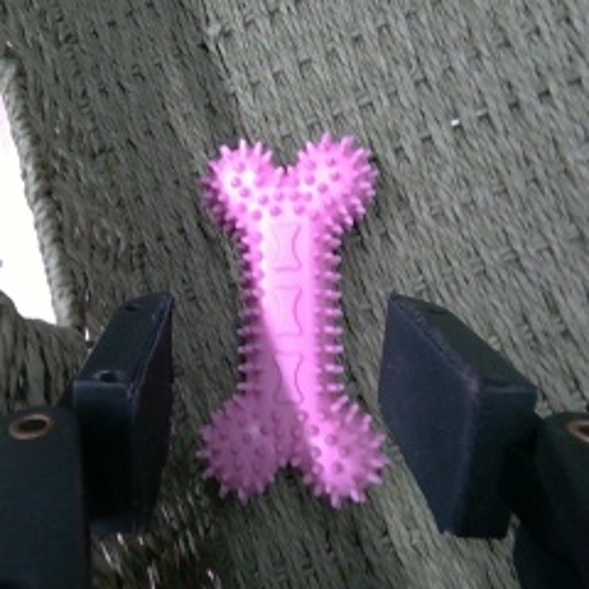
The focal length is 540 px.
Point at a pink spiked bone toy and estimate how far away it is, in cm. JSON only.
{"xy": [288, 423], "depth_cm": 16.1}
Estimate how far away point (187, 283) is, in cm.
20.2
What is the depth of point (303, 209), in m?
0.169
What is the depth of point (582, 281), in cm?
17.4
